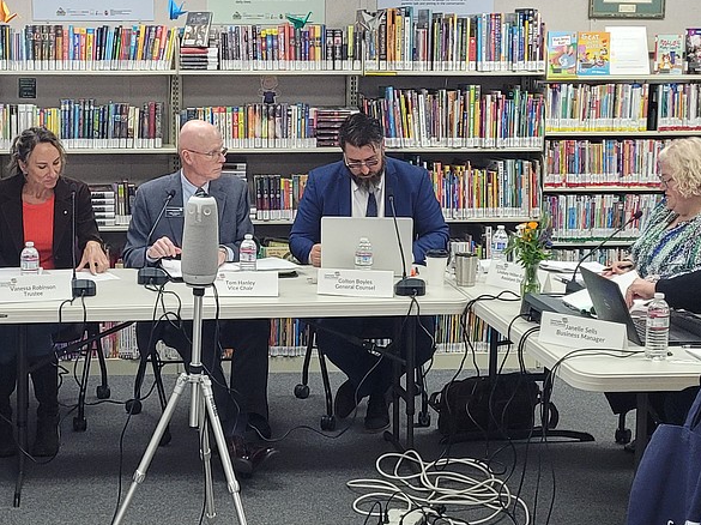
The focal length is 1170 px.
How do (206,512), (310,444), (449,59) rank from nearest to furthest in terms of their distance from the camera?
(206,512)
(310,444)
(449,59)

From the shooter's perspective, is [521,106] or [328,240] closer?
[328,240]

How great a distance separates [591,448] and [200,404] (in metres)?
2.26

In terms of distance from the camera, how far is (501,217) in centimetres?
665

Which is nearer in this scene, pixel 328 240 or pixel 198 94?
pixel 328 240

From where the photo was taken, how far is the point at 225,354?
6071 mm

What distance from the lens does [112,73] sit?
6.19 metres

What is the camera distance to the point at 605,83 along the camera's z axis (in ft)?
22.5

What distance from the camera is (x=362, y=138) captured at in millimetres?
5216

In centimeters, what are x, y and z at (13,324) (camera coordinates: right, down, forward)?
(-132, 24, 452)

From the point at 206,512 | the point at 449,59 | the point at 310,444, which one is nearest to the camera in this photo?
the point at 206,512

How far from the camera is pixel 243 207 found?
211 inches

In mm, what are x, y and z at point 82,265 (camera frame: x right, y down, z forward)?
(-1163, 15, 5020)

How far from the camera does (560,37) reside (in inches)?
263

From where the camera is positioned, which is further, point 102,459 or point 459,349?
point 459,349

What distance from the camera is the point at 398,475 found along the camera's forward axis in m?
4.78

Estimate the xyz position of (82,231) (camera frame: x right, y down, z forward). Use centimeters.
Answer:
(-120, -14, 519)

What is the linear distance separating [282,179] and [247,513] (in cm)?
248

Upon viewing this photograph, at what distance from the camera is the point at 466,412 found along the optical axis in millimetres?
5122

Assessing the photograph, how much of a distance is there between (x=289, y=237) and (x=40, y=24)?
5.97ft

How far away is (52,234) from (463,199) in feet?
8.07

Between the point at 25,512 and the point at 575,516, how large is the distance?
2027 millimetres

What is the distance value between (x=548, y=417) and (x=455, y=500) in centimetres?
89
